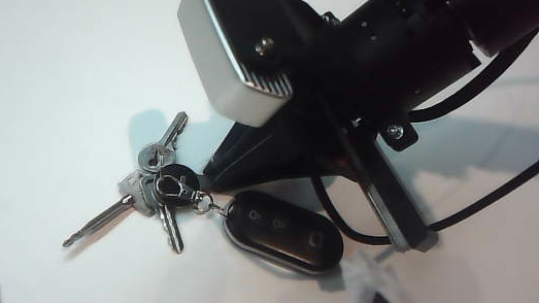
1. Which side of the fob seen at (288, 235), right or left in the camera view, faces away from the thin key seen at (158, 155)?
right
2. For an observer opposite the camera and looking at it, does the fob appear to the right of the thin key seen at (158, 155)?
no
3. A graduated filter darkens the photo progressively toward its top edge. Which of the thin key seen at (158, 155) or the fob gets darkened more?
the thin key
